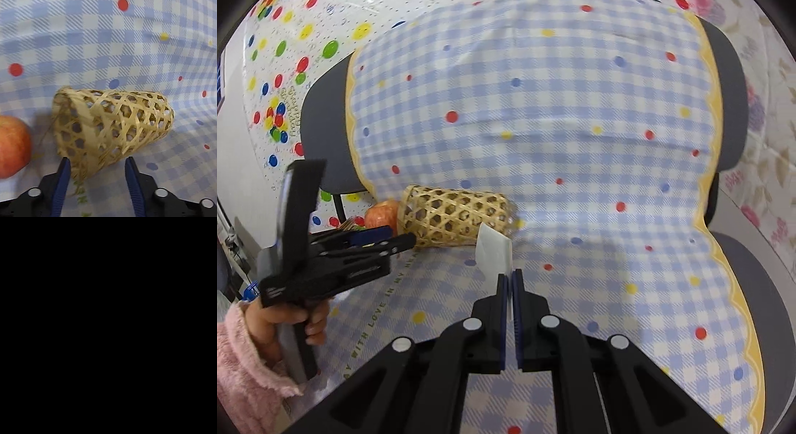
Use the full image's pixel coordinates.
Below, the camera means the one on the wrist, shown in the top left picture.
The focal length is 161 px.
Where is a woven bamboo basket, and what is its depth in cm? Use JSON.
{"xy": [111, 127], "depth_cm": 12.9}
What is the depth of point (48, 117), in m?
0.194
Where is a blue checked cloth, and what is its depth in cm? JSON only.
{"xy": [95, 23], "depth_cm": 13.4}
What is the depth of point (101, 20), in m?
0.134
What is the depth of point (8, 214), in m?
0.064
